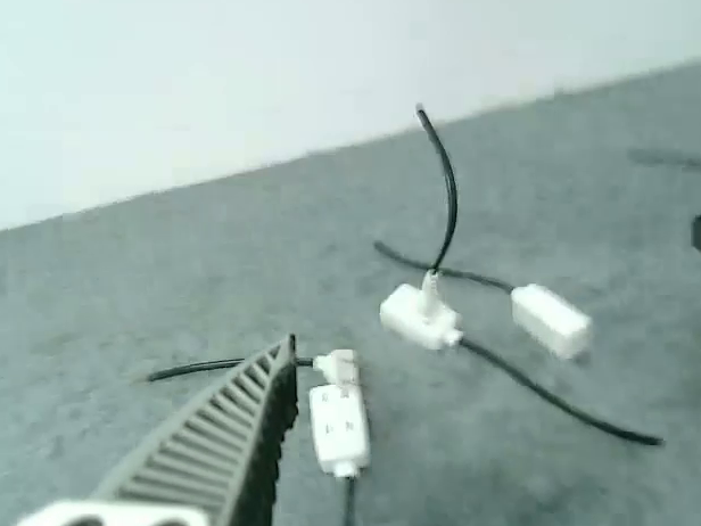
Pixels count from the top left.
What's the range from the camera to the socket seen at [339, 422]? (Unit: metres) 0.31 metres
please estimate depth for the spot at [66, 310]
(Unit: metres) 0.44 metres
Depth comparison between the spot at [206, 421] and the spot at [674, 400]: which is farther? The spot at [674, 400]
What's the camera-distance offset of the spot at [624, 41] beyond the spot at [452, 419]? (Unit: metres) 0.30 metres
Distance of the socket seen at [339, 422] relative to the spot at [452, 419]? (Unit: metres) 0.07 metres
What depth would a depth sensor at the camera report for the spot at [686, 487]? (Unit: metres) 0.28 metres
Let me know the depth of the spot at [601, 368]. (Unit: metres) 0.34 metres
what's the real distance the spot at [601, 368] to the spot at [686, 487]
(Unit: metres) 0.08 metres
